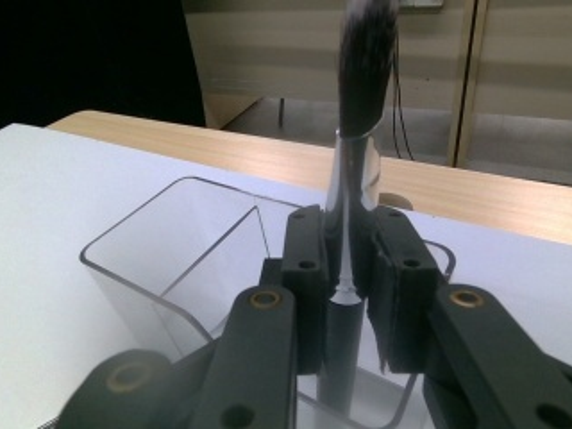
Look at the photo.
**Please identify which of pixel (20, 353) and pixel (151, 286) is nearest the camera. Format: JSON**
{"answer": "pixel (151, 286)"}

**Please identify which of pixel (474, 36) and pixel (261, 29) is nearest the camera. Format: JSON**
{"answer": "pixel (474, 36)"}

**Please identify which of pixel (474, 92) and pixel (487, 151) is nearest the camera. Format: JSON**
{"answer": "pixel (474, 92)"}

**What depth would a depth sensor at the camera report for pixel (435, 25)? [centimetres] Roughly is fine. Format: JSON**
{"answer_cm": 118}

